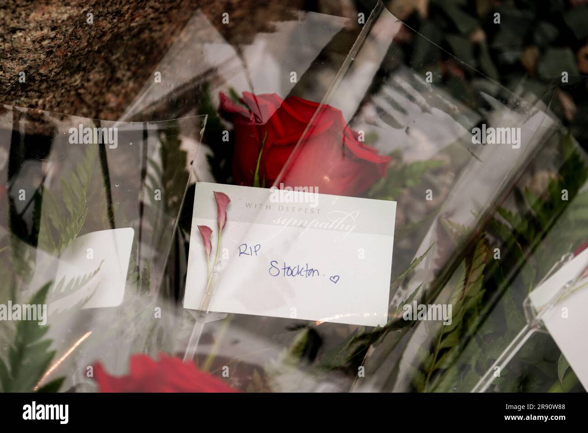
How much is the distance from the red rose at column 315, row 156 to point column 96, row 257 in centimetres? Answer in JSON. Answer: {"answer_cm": 10.6}
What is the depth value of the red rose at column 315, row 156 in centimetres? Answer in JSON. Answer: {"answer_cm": 25.6}
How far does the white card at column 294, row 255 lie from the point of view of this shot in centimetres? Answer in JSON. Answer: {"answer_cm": 26.2}
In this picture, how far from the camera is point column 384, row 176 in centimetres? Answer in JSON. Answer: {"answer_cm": 26.1}
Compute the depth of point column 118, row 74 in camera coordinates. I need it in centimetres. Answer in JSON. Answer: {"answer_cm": 26.1}
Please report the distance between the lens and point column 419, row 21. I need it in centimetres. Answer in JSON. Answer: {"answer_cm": 26.9}
